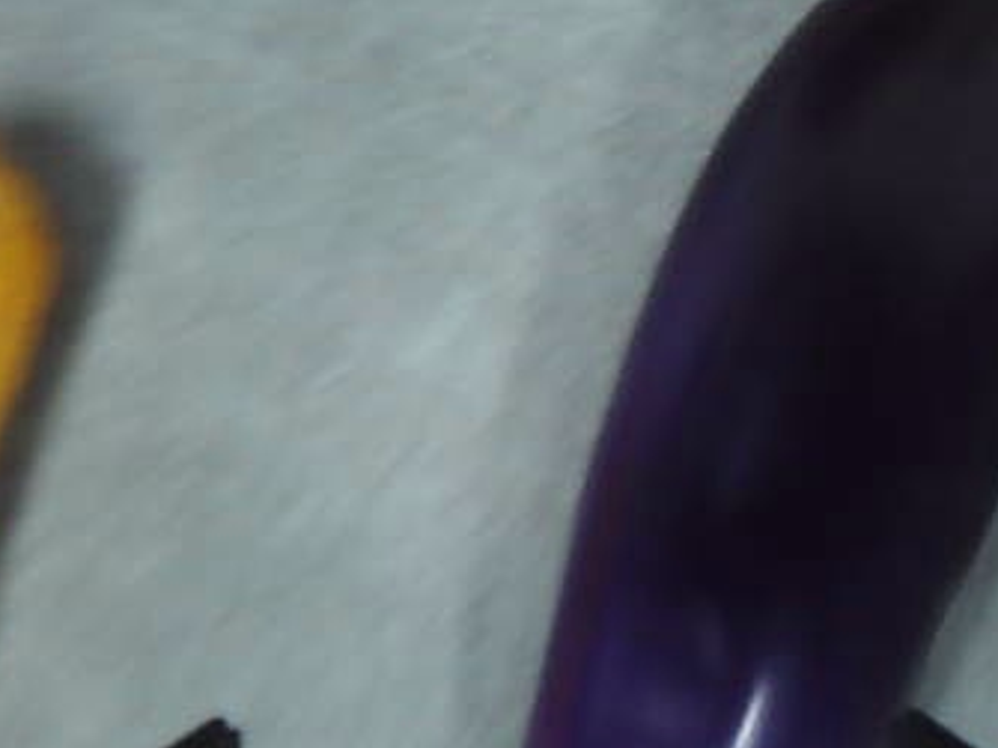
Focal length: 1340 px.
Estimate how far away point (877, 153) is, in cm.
16.4
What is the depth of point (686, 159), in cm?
20.8
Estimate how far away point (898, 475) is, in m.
0.160
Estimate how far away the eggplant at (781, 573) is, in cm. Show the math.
Physical span ≈ 4.7 cm
Edge pixels: (585, 495), (930, 633)
Apparent span = √((930 - 585)² + (633 - 495)²) = 372 px
Depth = focal length × physical span / apparent span = 1340 × 4.7 / 372 = 16.9 cm
